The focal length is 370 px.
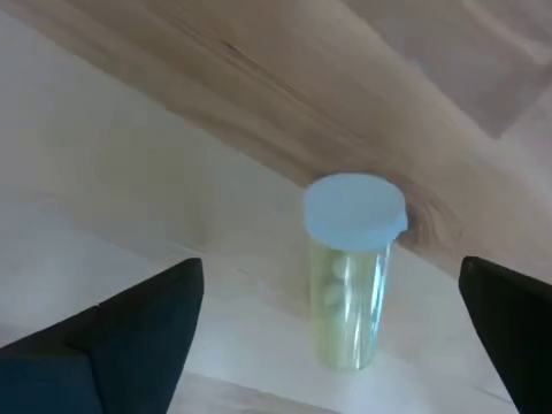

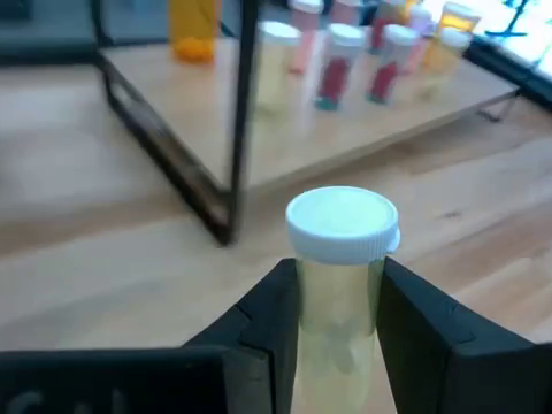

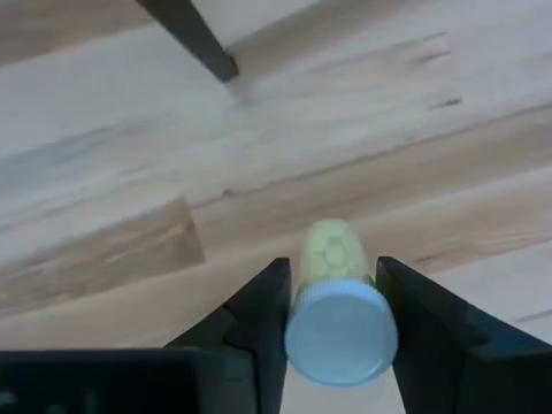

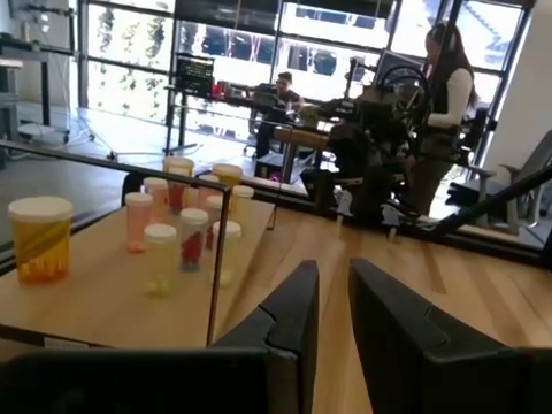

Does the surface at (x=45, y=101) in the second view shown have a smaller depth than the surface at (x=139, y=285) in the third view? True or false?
false
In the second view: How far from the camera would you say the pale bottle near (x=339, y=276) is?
approximately 8.4 cm
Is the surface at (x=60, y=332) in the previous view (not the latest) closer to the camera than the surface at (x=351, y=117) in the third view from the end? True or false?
true
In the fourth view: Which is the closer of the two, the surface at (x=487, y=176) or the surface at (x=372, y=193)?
the surface at (x=372, y=193)
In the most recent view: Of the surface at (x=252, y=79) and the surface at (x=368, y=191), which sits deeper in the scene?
the surface at (x=252, y=79)
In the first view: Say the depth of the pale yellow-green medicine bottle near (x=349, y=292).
approximately 12.5 cm
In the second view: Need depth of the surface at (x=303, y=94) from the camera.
approximately 32.8 cm
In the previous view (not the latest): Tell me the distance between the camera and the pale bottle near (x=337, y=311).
approximately 8.2 cm
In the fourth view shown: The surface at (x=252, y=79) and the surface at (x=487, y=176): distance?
approximately 268.8 cm
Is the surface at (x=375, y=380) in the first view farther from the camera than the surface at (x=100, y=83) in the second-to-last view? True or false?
false
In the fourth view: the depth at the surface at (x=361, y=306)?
approximately 8.8 cm
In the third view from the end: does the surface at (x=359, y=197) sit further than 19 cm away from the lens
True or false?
false
